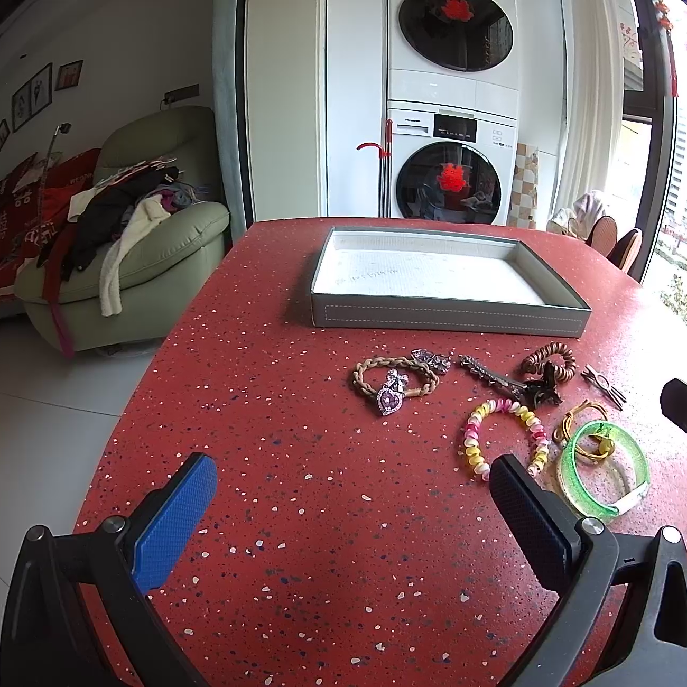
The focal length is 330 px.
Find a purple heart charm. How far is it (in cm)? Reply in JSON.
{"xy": [392, 378], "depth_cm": 22.9}
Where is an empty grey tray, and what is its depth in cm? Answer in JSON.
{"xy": [447, 316], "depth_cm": 28.8}
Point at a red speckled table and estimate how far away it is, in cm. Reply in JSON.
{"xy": [295, 529], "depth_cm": 15.9}
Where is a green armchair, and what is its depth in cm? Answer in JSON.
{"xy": [137, 265], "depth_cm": 85.6}
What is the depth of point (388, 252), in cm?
44.9
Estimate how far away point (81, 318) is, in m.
0.907
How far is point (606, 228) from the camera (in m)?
0.797
